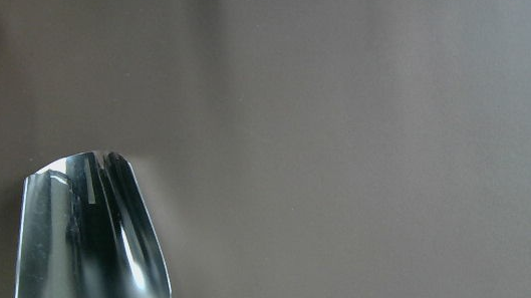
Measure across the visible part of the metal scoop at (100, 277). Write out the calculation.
Physical span ≈ 9.4 cm
Edges: (16, 277), (168, 277)
Span in pixels = 168 − 16 = 152 px
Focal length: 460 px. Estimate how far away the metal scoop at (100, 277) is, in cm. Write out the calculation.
Depth = focal length × physical span / span in pixels = 460 × 9.4 / 152 = 28.4 cm
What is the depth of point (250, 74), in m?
0.326
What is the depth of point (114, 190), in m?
0.306
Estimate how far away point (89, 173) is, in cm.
30.9
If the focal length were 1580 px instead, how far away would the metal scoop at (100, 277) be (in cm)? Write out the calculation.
Depth = focal length × physical span / span in pixels = 1580 × 9.4 / 152 = 97.7 cm
